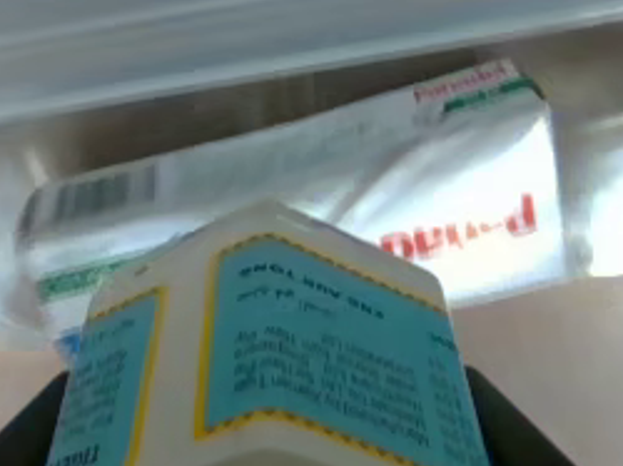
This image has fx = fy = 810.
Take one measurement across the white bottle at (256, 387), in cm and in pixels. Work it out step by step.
Real size ≈ 3.9 cm
Endpoints: (68, 387), (467, 387)
Size in the image = 467 - 68 = 399 px
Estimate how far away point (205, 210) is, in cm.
18.5
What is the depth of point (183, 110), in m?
0.206
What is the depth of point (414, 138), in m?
0.187
